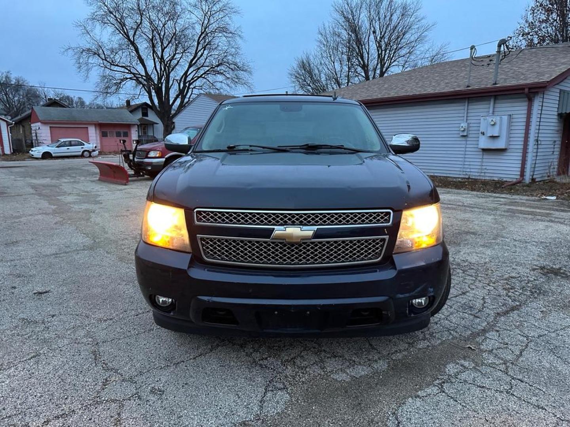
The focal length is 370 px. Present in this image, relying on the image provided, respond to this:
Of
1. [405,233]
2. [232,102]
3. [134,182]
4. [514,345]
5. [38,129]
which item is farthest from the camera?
[38,129]

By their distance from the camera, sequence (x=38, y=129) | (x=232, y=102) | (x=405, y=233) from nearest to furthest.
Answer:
(x=405, y=233)
(x=232, y=102)
(x=38, y=129)

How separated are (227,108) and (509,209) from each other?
21.7ft

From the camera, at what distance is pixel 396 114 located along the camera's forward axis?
14.5 m

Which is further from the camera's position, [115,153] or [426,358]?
[115,153]

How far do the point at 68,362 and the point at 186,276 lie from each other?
43.6 inches

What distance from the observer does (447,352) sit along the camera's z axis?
246cm

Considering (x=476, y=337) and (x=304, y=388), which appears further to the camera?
(x=476, y=337)

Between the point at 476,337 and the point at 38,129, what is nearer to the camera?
the point at 476,337

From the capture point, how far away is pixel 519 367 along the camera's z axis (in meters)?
2.28

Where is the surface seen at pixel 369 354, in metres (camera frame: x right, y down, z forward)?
(0.57, 0.94, 2.44)

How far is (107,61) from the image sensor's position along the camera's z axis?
34250 millimetres

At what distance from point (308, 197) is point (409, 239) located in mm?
630

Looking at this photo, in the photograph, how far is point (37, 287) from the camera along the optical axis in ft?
11.6

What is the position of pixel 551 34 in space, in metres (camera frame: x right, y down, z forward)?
(17.06, -11.47, 23.33)

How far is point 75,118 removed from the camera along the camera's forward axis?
37.0 m

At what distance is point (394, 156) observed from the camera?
289cm

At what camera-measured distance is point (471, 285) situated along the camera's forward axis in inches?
140

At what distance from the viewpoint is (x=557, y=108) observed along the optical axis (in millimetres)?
11641

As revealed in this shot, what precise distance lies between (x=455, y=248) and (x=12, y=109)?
3164 inches

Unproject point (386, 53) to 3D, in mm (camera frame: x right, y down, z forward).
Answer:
(10266, -16253, 37062)

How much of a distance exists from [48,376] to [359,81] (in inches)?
1596

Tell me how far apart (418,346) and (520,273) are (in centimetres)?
209
